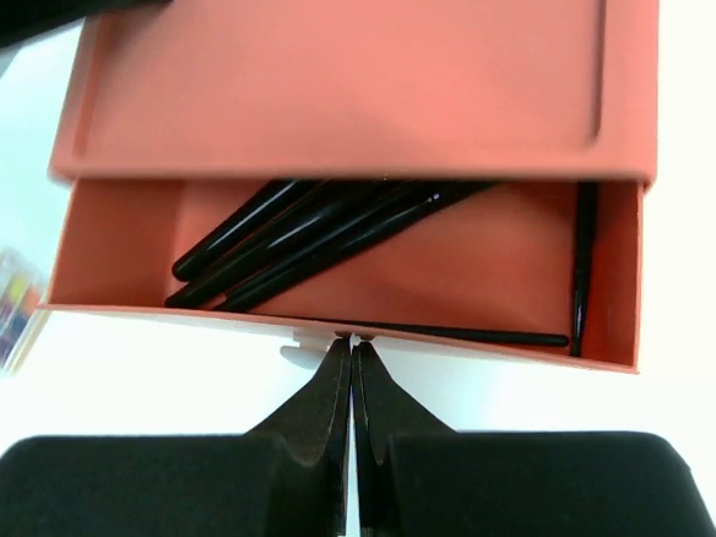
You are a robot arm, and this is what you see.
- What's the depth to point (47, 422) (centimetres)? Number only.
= 32.1
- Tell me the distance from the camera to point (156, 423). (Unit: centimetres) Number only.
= 29.6
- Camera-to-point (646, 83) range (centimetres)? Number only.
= 11.8
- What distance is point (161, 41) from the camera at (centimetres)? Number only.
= 16.1
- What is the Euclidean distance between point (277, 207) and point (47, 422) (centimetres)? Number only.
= 24.8
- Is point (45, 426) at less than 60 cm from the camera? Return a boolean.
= True
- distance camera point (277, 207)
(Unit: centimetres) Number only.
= 20.5
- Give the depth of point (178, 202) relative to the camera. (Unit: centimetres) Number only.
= 22.6
